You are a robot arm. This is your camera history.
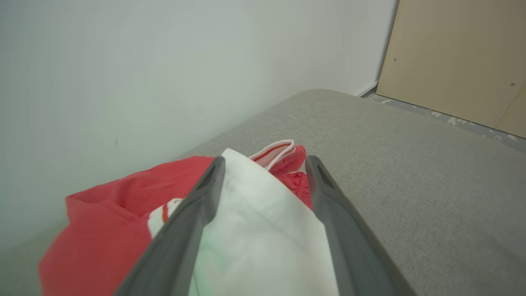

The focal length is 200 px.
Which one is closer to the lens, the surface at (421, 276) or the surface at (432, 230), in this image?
The surface at (421, 276)
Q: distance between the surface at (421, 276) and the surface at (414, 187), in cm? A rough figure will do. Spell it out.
Eleven centimetres
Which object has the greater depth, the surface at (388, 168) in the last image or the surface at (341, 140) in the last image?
The surface at (341, 140) in the last image
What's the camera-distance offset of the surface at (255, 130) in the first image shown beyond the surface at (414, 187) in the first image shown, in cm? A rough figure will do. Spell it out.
Ten centimetres
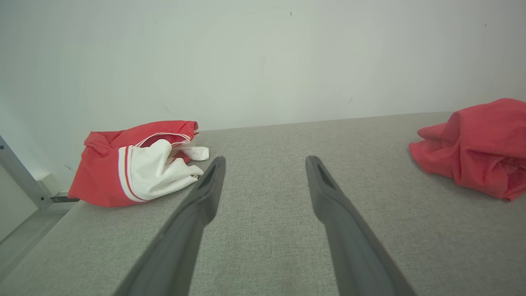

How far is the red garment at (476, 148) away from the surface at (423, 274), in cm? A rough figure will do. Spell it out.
Sixteen centimetres
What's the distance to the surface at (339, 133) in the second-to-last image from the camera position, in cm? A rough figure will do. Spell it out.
Thirty-four centimetres
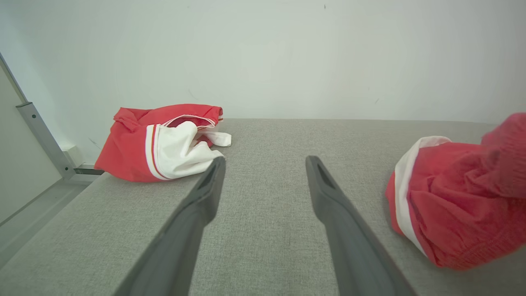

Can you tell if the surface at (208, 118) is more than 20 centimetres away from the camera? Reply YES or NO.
YES
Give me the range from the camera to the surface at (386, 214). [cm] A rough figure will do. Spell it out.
Twenty-three centimetres
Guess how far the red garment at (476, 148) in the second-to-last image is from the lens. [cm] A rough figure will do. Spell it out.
Twenty-one centimetres
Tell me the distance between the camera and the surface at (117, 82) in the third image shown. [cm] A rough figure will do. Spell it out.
Sixty-seven centimetres
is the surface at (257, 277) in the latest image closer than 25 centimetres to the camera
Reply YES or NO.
YES
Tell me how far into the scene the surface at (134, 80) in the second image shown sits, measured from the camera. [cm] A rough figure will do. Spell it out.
Sixty-one centimetres
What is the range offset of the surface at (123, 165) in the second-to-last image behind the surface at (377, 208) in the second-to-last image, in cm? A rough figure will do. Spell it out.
Four centimetres
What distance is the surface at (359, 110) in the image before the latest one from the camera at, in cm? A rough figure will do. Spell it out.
Sixty-six centimetres
